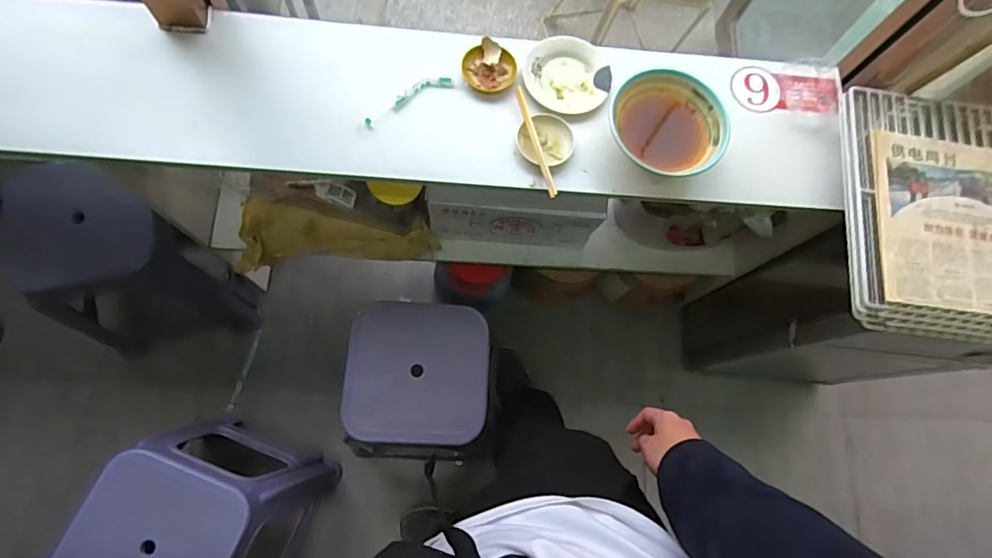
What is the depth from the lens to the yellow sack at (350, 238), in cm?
111.6
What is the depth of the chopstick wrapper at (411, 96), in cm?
85.5
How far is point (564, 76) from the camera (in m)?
0.868
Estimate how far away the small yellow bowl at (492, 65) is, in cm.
87.4
